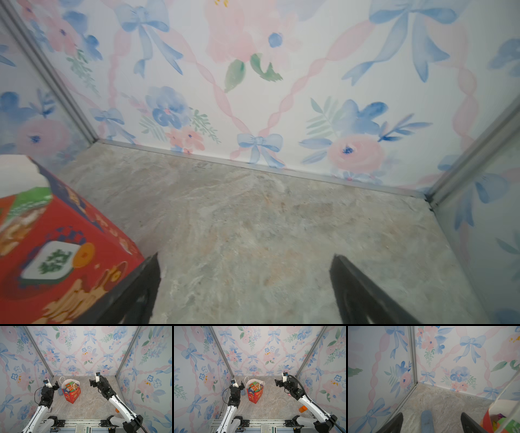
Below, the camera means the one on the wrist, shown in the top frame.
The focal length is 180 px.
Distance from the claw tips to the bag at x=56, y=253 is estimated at 23.1 cm.
